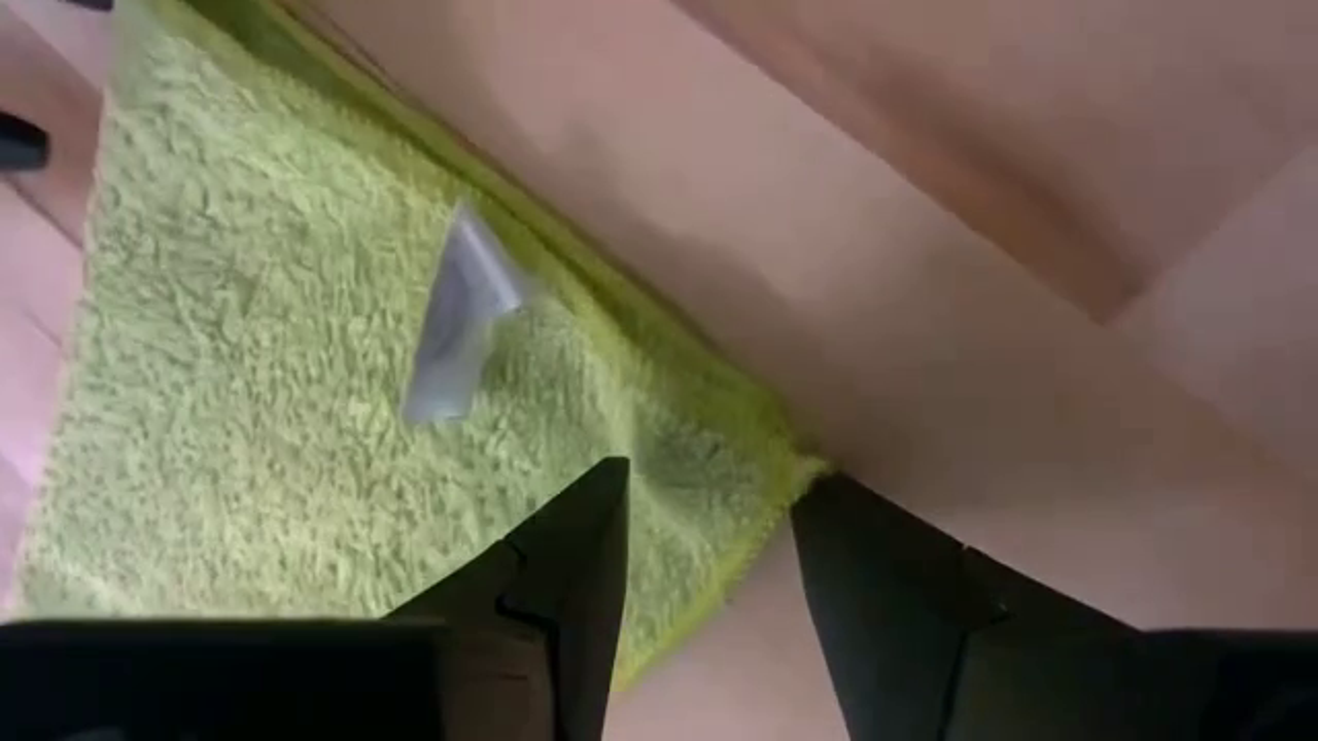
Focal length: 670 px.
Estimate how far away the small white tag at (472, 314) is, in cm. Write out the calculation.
Actual size ≈ 3.4 cm
Endpoints: (444, 420), (494, 235)
Apparent size = √((494 − 444)² + (420 − 235)²) = 192 px
Distance from the camera = focal length × actual size ÷ apparent size = 670 × 3.4 ÷ 192 = 11.9 cm
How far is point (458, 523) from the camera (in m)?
0.120
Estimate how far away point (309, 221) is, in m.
0.118
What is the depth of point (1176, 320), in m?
0.070
